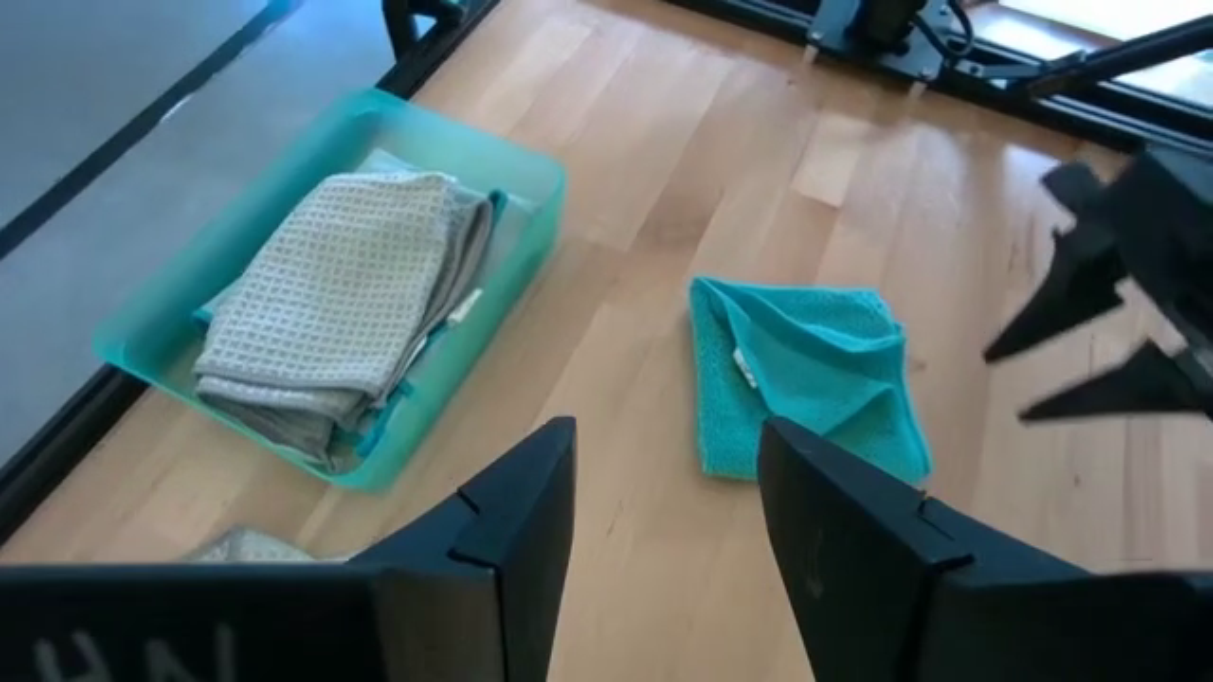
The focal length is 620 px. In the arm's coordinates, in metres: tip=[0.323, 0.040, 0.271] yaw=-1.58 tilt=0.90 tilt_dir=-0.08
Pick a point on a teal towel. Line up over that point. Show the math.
Teal towel: pixel (815, 338)
Going straight down, the gripper lands at: (591, 637)
Error right in the picture ≈ 0.149 m
Error up in the picture ≈ 0.184 m
Picture right, in the arm's axes = (cos(yaw), sin(yaw)) = (cos(-1.58), sin(-1.58)) = (-0.009, -1.000)
Picture up, in the arm's axes = (-sin(yaw), cos(yaw)) = (1.000, -0.009)
Move = error right × picture right + error up × picture up = 0.149 × (-0.009, -1.000) + 0.184 × (1.000, -0.009) = (0.183, -0.151) m
Target = tip + move = (0.323, 0.040) + (0.183, -0.151) = (0.506, -0.111) m
Distance to move = √(0.183² + (-0.151)²) = 0.237 m
Already lined up (within 0.02 m)? 0.237 ≥ 0.02, so no
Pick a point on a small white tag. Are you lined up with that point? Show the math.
Small white tag: pixel (740, 358)
Going straight down, the gripper lands at: (591, 637)
Error right in the picture ≈ 0.094 m
Error up in the picture ≈ 0.166 m
Picture right, in the arm's axes = (cos(yaw), sin(yaw)) = (cos(-1.58), sin(-1.58)) = (-0.009, -1.000)
Picture up, in the arm's axes = (-sin(yaw), cos(yaw)) = (1.000, -0.009)
Move = error right × picture right + error up × picture up = 0.094 × (-0.009, -1.000) + 0.166 × (1.000, -0.009) = (0.165, -0.095) m
Target = tip + move = (0.323, 0.040) + (0.165, -0.095) = (0.488, -0.055) m
Distance to move = √(0.165² + (-0.095)²) = 0.190 m
Lined up (within 0.02 m)? 0.190 ≥ 0.02, so no
